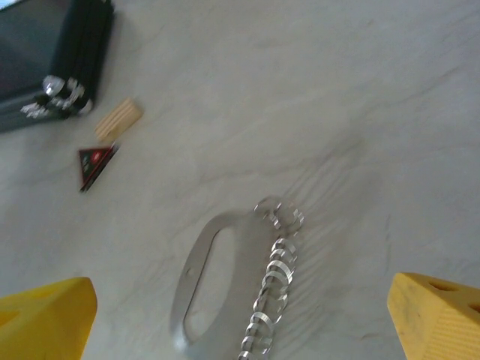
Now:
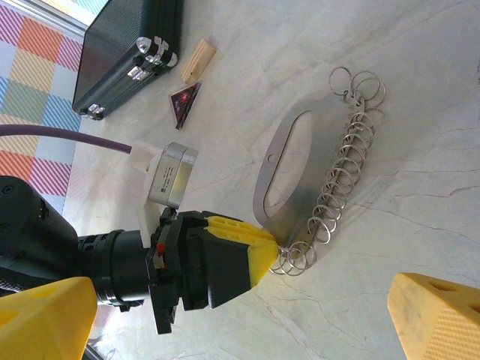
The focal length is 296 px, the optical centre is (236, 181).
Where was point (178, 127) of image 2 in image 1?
[82, 190]
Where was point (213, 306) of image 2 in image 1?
out of view
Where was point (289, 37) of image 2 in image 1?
[226, 133]
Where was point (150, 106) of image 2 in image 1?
[46, 149]
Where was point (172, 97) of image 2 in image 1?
[80, 151]
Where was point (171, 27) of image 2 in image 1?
[90, 70]
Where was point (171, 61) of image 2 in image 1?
[84, 108]
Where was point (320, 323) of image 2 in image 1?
out of view
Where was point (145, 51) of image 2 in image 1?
[53, 92]
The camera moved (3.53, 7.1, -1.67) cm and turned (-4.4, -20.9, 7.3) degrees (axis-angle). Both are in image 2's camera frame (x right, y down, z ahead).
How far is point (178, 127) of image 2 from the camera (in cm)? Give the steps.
Match in image 1: (82, 190)
Lens distortion: small
Without the rotation = (82, 190) rotated by (4.4, 20.9, -7.3) degrees = (202, 178)
Shift in y = 178 - 127 = 51 px
Pixels from centre = 178 - 181 = -3 px
Depth = (focal length × move down - pixels from centre × move ahead) / shift = (296 × 7.1 - (-3) × (-1.67)) / 51 = (2101.6 - 5.01) / 51 = 2096.59 / 51 = 41.1 cm
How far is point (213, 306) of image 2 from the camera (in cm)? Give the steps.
Match in image 1: out of view, so can't triangulate
Estimated depth ≈ 22.3 cm
